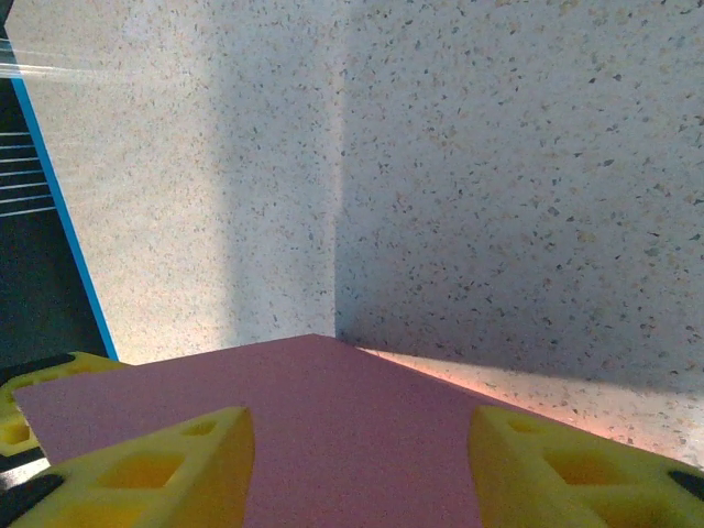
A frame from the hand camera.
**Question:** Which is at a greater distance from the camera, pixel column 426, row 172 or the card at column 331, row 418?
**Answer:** pixel column 426, row 172

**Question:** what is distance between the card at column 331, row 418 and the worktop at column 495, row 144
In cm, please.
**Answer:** 14.0

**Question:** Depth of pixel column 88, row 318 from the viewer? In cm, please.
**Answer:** 65.6

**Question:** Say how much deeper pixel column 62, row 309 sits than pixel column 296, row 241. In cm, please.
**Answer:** 33.2

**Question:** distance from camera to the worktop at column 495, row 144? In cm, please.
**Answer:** 19.6

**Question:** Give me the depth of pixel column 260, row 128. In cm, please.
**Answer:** 29.3

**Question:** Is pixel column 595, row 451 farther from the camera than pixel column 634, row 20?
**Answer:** No

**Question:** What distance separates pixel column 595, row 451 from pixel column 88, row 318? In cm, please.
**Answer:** 73.9

